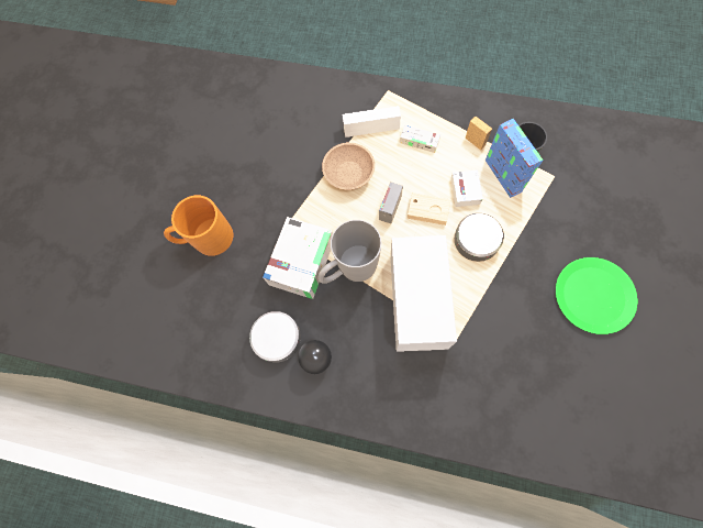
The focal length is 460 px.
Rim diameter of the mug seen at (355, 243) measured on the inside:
8.0 centimetres
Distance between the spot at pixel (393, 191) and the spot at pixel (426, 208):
7.1 centimetres
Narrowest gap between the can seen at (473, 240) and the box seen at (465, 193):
2.9 centimetres
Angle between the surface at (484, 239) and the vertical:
90 deg
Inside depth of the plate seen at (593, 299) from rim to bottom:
0.8 centimetres
